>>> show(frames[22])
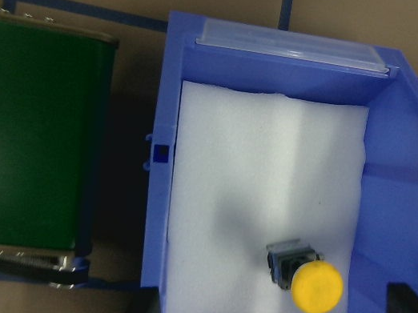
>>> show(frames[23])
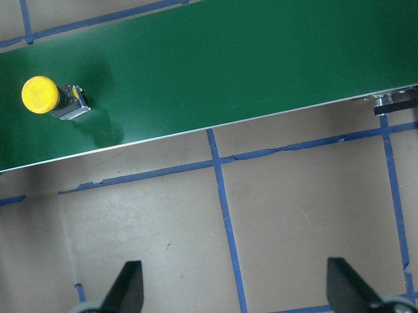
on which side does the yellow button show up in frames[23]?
left
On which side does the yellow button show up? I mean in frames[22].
right
